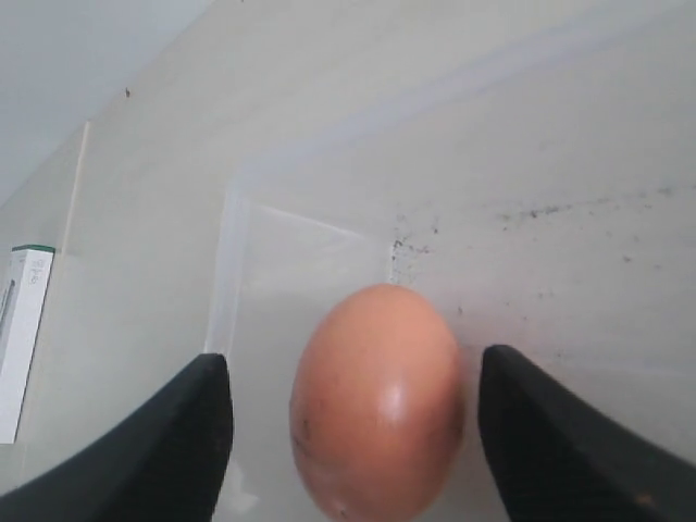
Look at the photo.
### The point at (x=108, y=356) is how far from the camera? Answer in inches.
14.8 inches.

### is the camera less than 12 inches away from the point at (x=545, y=289)
Write 1 for yes and 0 for no.
1

### distance from camera to the point at (x=51, y=219)? Answer in inches.
22.7 inches.

